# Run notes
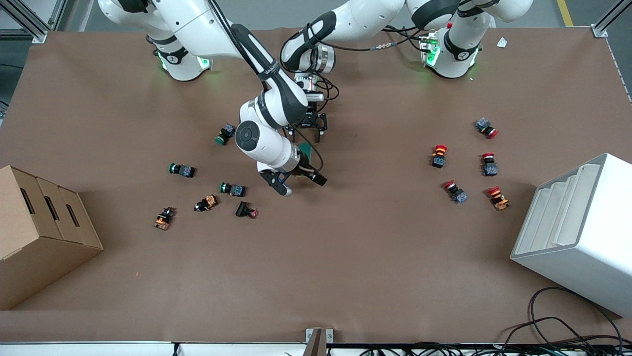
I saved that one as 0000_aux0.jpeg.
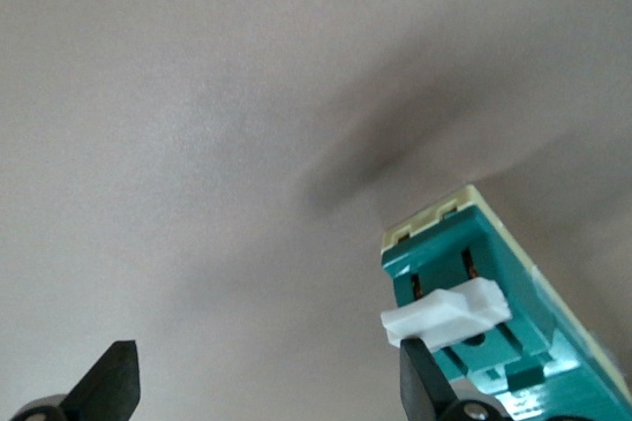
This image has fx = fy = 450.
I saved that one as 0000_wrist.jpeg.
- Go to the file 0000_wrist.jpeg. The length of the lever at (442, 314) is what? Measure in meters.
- 0.042 meters
